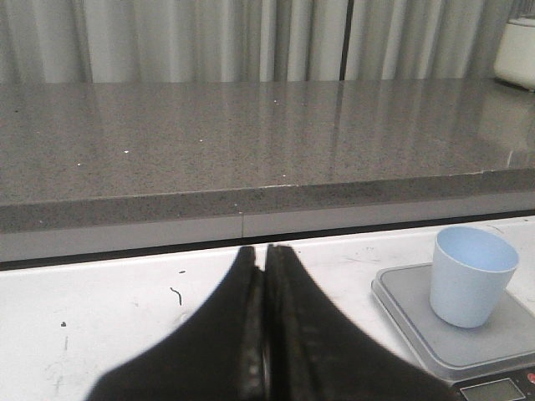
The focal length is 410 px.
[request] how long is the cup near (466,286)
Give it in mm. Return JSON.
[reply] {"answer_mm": 101}
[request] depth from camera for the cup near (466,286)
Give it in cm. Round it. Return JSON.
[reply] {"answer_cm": 39}
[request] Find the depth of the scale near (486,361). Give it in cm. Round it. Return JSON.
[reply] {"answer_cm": 39}
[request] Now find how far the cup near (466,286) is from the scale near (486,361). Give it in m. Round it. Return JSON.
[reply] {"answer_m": 0.07}
